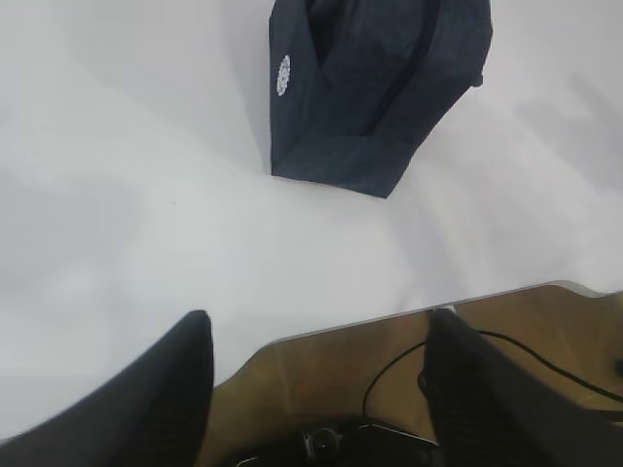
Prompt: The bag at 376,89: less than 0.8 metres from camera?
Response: Yes

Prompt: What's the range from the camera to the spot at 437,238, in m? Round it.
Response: About 0.47 metres from the camera.

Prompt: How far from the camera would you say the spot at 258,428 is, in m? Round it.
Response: Roughly 1.00 metres from the viewpoint.

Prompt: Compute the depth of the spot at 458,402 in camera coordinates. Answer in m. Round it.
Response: About 0.10 metres from the camera.

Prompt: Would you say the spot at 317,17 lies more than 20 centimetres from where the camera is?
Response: Yes

